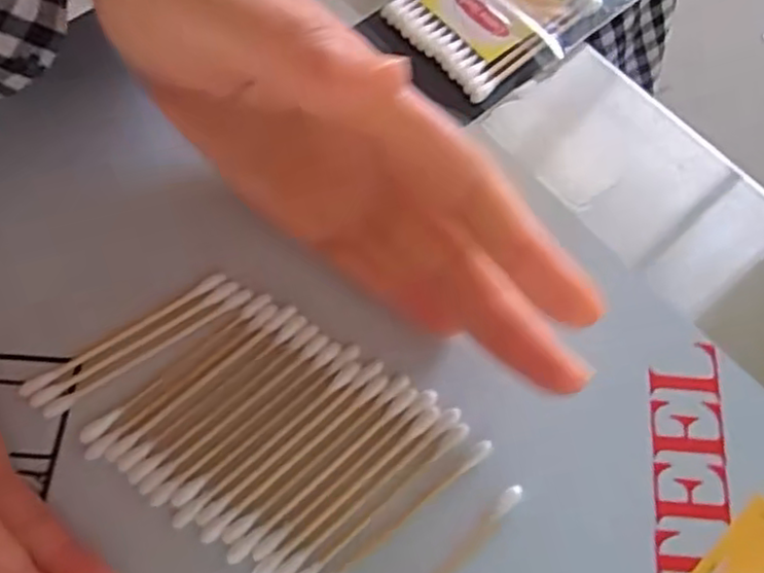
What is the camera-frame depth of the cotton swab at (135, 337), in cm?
21.4
